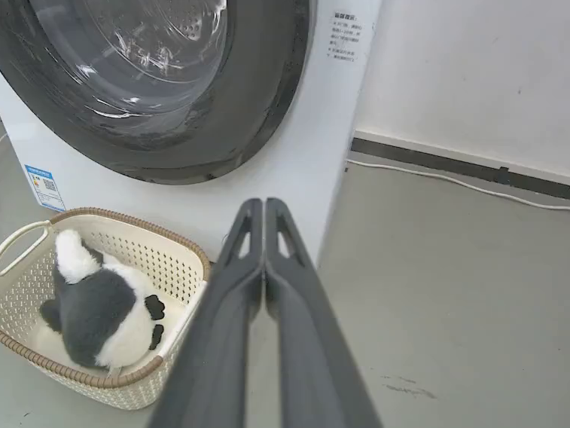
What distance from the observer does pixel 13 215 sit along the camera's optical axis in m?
0.762

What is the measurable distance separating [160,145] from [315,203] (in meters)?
0.229

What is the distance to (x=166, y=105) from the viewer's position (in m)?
0.500

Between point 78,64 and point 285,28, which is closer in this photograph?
point 285,28

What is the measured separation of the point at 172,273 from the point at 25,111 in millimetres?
372

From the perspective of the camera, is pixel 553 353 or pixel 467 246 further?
pixel 467 246

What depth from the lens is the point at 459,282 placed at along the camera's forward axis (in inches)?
30.20

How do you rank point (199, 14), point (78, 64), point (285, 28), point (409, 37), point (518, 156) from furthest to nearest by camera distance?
point (518, 156), point (409, 37), point (78, 64), point (199, 14), point (285, 28)

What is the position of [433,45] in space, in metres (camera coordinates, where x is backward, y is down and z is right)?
(-0.837, -0.385, 0.338)

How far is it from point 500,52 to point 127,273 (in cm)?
88.0

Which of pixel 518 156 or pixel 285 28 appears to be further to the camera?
pixel 518 156

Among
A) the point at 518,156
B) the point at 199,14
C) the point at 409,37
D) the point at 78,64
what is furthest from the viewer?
the point at 518,156

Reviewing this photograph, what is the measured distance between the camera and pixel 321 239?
56.9 cm

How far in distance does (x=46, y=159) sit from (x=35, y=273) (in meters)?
0.215

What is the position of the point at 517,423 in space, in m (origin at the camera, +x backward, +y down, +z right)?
(-0.582, 0.311, 0.344)

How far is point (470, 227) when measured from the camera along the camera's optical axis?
34.97 inches

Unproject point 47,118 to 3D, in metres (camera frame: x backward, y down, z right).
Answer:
(-0.522, -0.145, -0.362)

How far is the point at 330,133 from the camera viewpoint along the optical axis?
0.447m

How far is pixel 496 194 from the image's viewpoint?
98.0cm

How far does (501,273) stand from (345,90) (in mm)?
598

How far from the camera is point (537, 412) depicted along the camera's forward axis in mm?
597

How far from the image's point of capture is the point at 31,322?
1.856ft

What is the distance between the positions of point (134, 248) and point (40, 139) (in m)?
0.260
